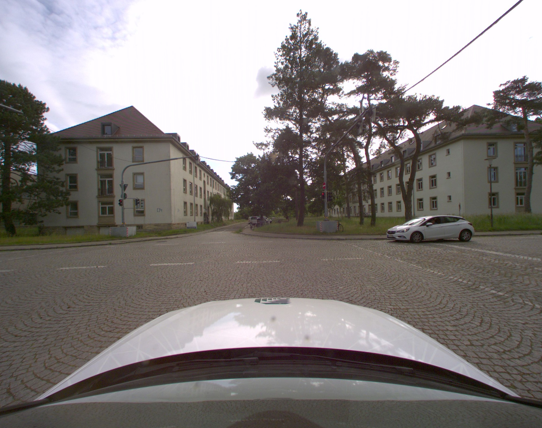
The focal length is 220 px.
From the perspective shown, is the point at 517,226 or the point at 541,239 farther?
the point at 517,226

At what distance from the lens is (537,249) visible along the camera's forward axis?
346 inches

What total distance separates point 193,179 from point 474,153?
1672 inches

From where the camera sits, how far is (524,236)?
13329 mm

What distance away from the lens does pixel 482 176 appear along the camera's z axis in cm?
3018

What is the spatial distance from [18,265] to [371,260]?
12.8 meters

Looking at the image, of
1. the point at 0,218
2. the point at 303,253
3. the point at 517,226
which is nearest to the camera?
the point at 303,253

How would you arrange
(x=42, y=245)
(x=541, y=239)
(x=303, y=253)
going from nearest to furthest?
(x=303, y=253) → (x=541, y=239) → (x=42, y=245)

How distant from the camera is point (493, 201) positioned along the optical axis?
99.7 ft

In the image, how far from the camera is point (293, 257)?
316 inches

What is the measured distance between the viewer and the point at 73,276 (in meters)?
6.09

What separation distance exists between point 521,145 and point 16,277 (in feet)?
165

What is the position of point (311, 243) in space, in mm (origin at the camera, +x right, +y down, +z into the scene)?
(2163, 1596, 11565)

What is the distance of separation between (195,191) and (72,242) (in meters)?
24.3

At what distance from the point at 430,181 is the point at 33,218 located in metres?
53.5

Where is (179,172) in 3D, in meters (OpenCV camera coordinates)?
(-13.37, -5.96, 31.09)

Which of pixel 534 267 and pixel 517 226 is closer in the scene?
pixel 534 267

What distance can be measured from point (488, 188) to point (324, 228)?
29237mm

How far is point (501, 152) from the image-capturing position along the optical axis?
30407 millimetres

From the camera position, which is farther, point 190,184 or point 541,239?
point 190,184

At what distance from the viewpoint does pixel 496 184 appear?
30.3m

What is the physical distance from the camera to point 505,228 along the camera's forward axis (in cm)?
1623

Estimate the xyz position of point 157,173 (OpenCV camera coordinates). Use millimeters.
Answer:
(-14886, -5226, 28009)
